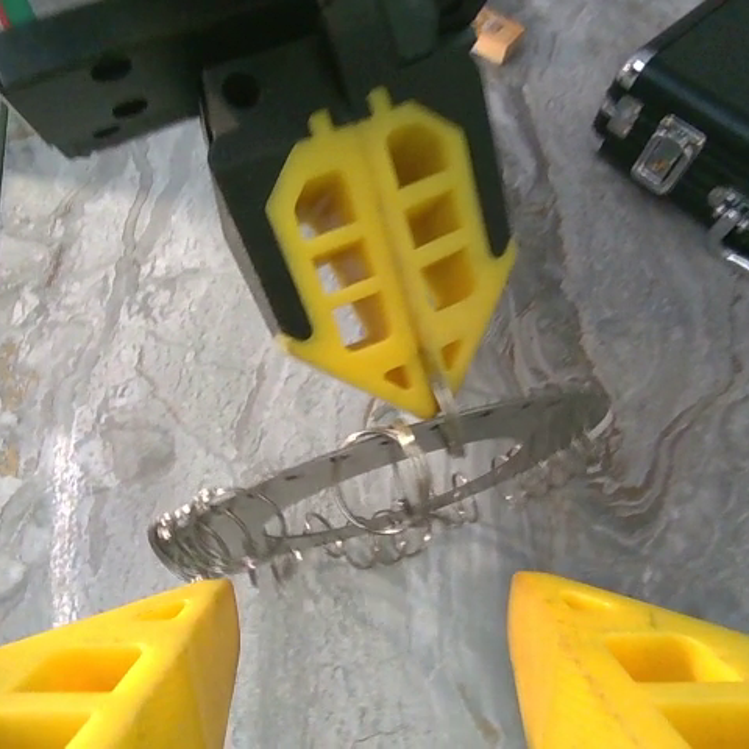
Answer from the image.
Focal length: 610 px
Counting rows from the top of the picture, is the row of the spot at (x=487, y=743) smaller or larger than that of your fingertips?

larger

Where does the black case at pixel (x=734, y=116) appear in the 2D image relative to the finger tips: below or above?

above

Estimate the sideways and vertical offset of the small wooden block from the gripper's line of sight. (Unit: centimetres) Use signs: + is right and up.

[9, 11]

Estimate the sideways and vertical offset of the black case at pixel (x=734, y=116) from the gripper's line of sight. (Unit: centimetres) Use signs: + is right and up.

[19, 6]

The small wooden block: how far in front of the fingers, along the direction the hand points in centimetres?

41

